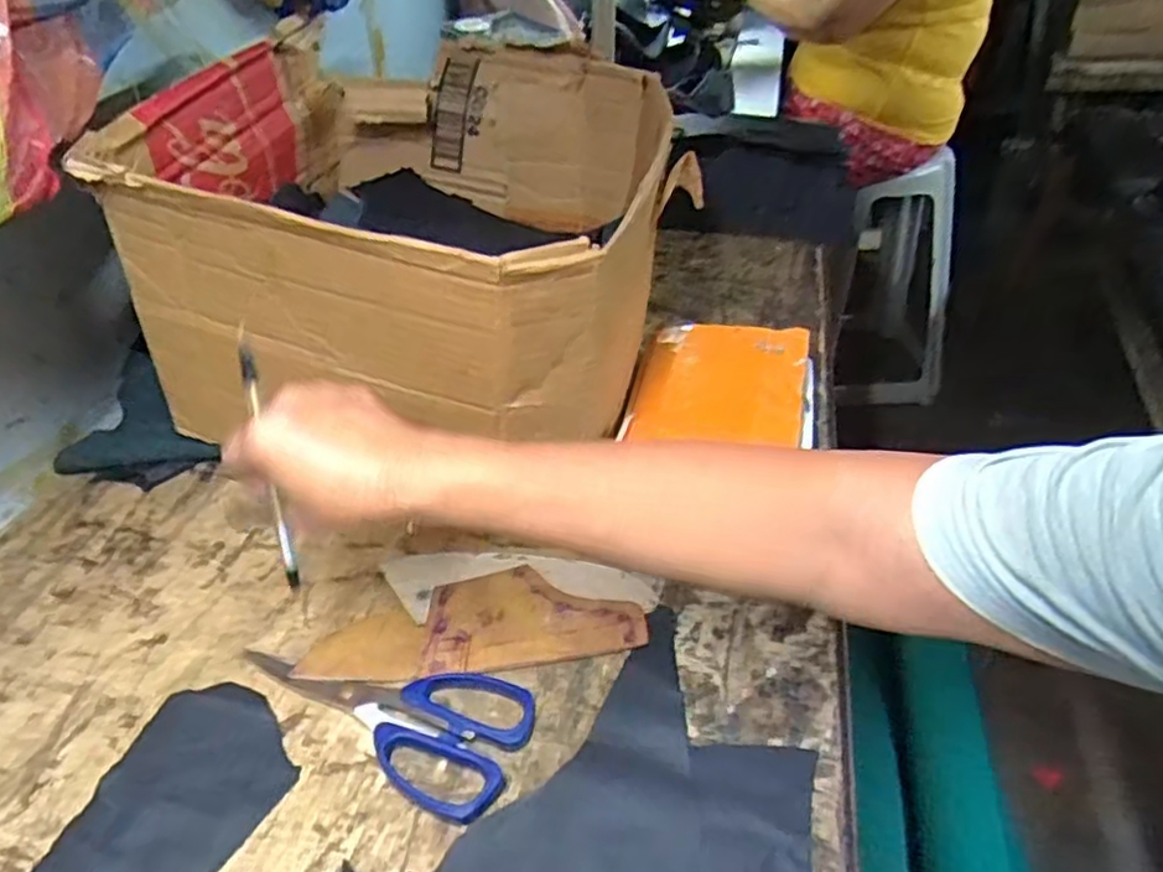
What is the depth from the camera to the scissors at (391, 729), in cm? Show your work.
Edges: (254, 666), (532, 694)
True size across the line of sight ≈ 16.5 cm
Size in the image = √((532 - 254)² + (694 - 666)²) = 279 px
Focal length ≈ 780 px
Distance = focal length · true size / size in the image = 780 · 16.5 / 279 = 46.1 cm
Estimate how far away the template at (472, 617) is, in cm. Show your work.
Edges: (295, 669), (645, 613)
True size across the line of sight ≈ 22.8 cm
Size in the image = √((645 - 295)² + (669 - 613)²) = 354 px
Distance = focal length · true size / size in the image = 780 · 22.8 / 354 = 50.2 cm
